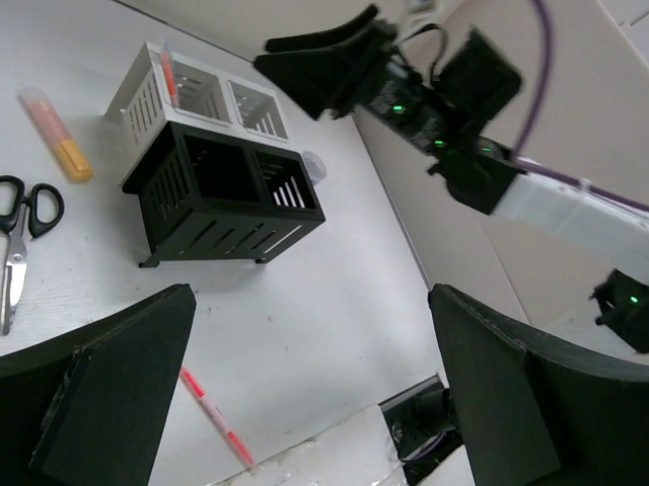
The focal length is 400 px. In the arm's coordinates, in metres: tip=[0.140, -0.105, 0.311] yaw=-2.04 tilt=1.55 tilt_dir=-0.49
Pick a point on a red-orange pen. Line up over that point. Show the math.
Red-orange pen: pixel (215, 414)
Where the gripper would land: (77, 436)
Offset right in the image: about 0.122 m
Offset up in the image: about 0.040 m
Image right, in the arm's axes = (cos(yaw), sin(yaw)) = (cos(-2.04), sin(-2.04)) = (-0.452, -0.892)
Image up, in the arm's axes = (-sin(yaw), cos(yaw)) = (0.892, -0.452)
Move = offset right * image right + offset up * image up = 0.122 * (-0.452, -0.892) + 0.040 * (0.892, -0.452) = (-0.019, -0.127) m
Goal = tip + move = (0.140, -0.105) + (-0.019, -0.127) = (0.121, -0.232) m
Length of the move = sqrt((-0.019)^2 + (-0.127)^2) = 0.128 m
Already lined up (within 0.02 m)? 0.128 >= 0.02, so no
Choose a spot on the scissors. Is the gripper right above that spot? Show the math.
Scissors: pixel (12, 223)
Where the gripper would land: (77, 436)
Offset right in the image: about -0.118 m
Offset up in the image: about 0.167 m
Image right, in the arm's axes = (cos(yaw), sin(yaw)) = (cos(-2.04), sin(-2.04)) = (-0.452, -0.892)
Image up, in the arm's axes = (-sin(yaw), cos(yaw)) = (0.892, -0.452)
Move = offset right * image right + offset up * image up = -0.118 * (-0.452, -0.892) + 0.167 * (0.892, -0.452) = (0.202, 0.030) m
Goal = tip + move = (0.140, -0.105) + (0.202, 0.030) = (0.342, -0.075) m
Length of the move = sqrt(0.202^2 + 0.030^2) = 0.204 m
Lined up (within 0.02 m)? 0.204 >= 0.02, so no
